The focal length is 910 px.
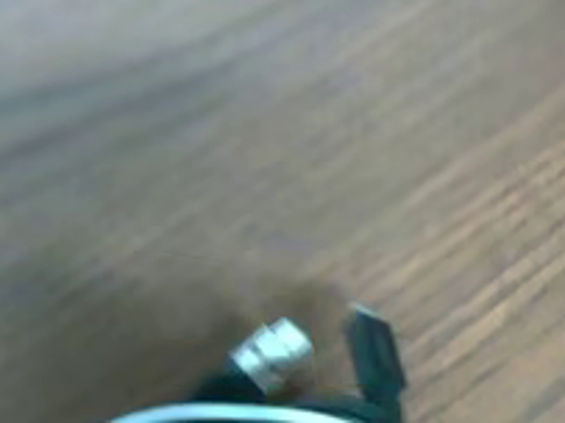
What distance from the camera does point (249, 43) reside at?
0.31 metres

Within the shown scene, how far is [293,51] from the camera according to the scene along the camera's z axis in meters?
0.31

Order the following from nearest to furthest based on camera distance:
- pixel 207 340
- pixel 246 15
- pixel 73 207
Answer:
1. pixel 207 340
2. pixel 73 207
3. pixel 246 15

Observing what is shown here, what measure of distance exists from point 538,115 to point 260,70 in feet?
0.30

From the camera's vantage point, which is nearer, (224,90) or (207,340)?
(207,340)

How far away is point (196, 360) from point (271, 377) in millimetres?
21

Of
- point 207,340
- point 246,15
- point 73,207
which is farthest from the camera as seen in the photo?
point 246,15

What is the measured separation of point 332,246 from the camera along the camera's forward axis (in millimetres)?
271

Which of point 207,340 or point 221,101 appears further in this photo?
point 221,101

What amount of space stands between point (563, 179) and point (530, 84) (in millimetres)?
37

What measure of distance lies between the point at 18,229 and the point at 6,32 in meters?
0.07

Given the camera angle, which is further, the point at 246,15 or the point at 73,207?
the point at 246,15

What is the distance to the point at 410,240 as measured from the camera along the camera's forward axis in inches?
10.60

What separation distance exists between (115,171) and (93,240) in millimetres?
24

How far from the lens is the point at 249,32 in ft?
1.03

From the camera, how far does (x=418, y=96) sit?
0.29 metres

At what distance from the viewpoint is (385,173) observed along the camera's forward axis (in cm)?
28.2

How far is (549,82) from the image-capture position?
0.29 m

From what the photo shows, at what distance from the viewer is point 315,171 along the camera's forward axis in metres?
0.28

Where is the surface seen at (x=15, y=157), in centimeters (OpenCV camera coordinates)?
(-7.6, -1.5, 29.5)

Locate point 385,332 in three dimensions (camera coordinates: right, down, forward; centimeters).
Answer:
(2.9, 3.4, 25.4)

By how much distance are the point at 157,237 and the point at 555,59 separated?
5.53 inches

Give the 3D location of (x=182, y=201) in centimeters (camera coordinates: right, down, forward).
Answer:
(-2.8, -0.2, 28.3)
